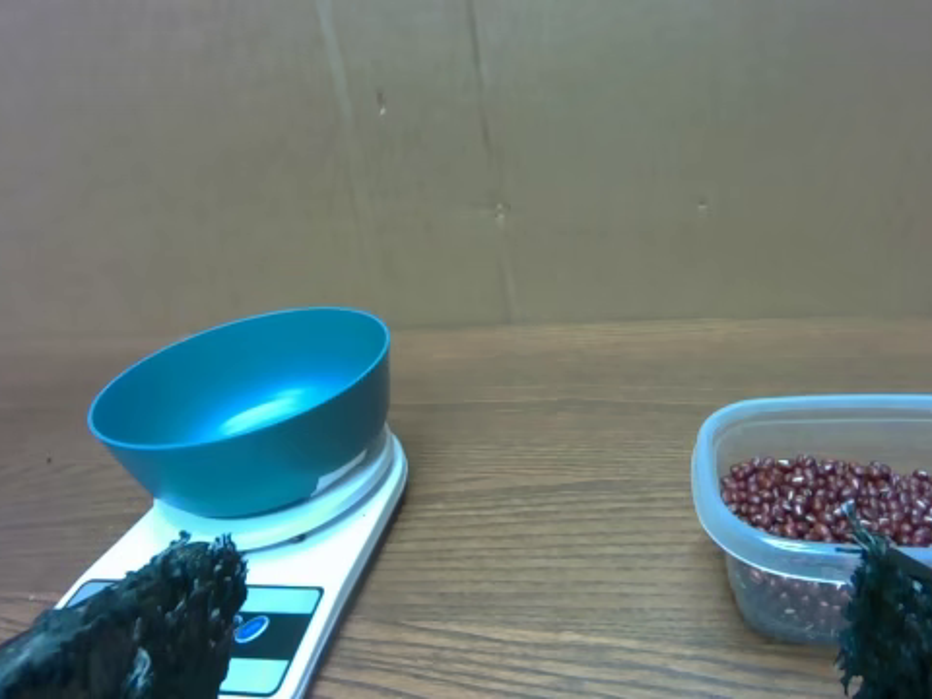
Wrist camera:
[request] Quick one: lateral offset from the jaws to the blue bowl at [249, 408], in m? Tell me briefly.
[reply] Looks like 0.213 m left.
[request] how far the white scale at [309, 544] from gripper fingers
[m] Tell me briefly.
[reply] About 0.290 m straight-line.
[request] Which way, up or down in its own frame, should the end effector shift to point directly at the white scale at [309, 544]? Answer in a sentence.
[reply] Move down.
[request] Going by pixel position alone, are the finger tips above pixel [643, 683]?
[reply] Yes.
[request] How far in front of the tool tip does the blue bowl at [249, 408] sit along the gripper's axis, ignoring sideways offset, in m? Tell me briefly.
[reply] Something like 0.306 m.
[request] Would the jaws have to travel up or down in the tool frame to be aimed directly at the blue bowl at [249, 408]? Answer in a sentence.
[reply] It's down in the gripper's frame.
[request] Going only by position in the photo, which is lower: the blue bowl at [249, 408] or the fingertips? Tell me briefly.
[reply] In the photo, the fingertips appear lower than the blue bowl at [249, 408].
